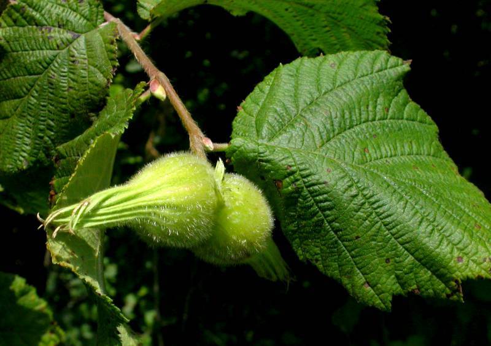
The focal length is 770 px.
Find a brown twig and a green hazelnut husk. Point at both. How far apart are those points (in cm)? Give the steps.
Brown twig: pixel (166, 85), depth ≈ 20.4 cm
Green hazelnut husk: pixel (153, 204), depth ≈ 18.0 cm
Difference in the image plane ≈ 3.1 cm
Depth difference = 20.4 - 18.0 = 2.4 cm
Straight-line distance = √(difference in the image plane² + depth difference²) = √(3.1² + 2.4²) = 3.9 cm
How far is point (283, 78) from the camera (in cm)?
22.1
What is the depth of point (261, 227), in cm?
18.9
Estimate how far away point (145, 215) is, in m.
0.18
